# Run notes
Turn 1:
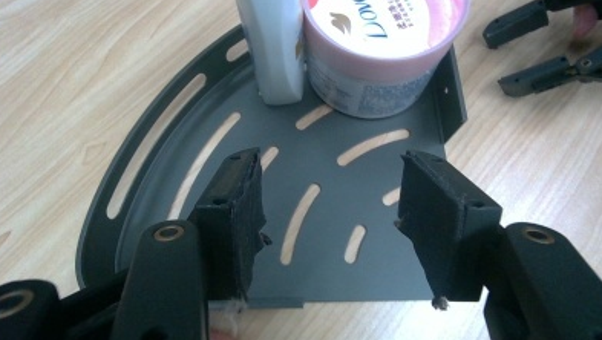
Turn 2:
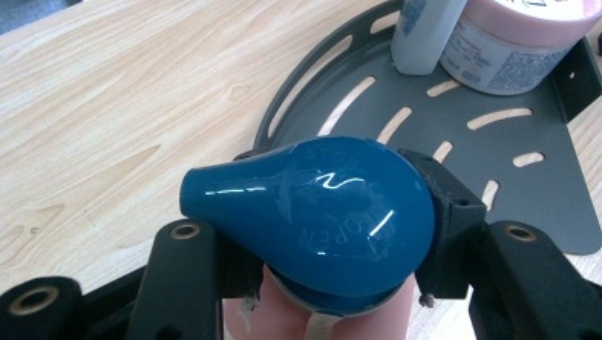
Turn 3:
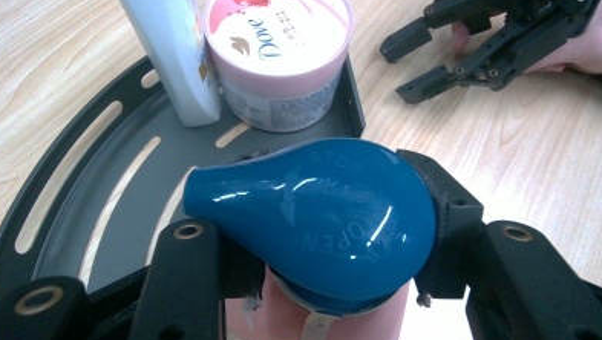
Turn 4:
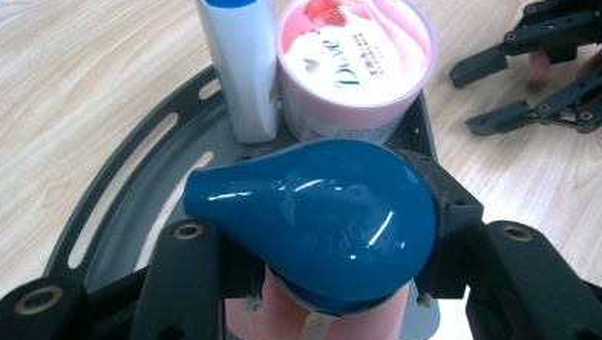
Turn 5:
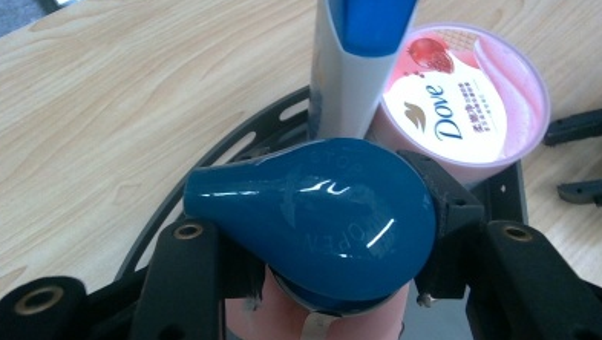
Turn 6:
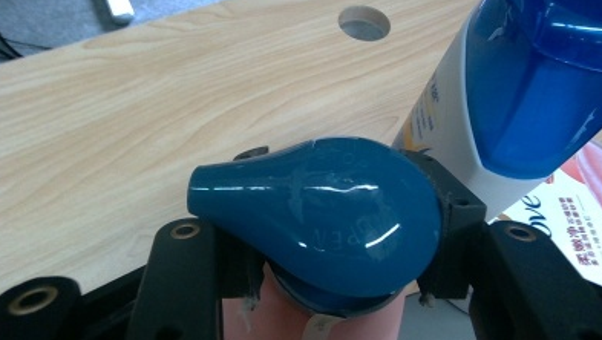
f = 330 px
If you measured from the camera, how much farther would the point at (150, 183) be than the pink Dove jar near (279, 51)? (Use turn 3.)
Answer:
3.8 centimetres more distance.
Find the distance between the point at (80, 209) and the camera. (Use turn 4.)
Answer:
Close to 18.7 centimetres.
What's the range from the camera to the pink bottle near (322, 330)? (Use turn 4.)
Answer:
9.1 centimetres.
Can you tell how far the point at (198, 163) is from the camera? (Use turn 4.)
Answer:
Depth: 23.9 centimetres.
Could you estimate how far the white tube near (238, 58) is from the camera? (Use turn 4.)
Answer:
The depth is 14.6 centimetres.
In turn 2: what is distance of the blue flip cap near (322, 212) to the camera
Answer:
7.2 centimetres, roughly.
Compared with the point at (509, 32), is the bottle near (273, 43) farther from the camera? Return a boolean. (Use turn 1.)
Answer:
False
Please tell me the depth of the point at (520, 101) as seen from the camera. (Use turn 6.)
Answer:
7.5 centimetres, roughly.
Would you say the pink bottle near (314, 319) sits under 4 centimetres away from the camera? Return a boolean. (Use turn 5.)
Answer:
False
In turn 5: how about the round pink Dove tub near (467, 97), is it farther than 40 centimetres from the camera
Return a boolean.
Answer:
False
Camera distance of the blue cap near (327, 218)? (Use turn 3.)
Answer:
Looks like 7.3 centimetres.
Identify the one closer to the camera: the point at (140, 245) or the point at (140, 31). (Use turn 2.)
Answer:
The point at (140, 245), by the look of it.
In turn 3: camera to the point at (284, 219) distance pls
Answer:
Close to 7.5 centimetres.
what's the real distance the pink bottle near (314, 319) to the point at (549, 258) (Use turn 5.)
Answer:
Straight line: 5.6 centimetres.
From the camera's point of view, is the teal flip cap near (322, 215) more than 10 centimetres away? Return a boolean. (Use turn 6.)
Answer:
False
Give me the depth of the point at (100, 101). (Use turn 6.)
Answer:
I'd estimate 25.0 centimetres.
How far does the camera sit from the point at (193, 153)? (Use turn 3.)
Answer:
About 24.9 centimetres from the camera.
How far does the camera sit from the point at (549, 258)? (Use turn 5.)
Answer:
I'd estimate 6.4 centimetres.
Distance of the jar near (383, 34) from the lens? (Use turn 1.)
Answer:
Roughly 18.0 centimetres from the viewpoint.
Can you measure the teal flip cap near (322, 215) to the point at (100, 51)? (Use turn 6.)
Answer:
Just about 28.6 centimetres.
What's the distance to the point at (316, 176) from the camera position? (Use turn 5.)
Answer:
I'd estimate 7.7 centimetres.
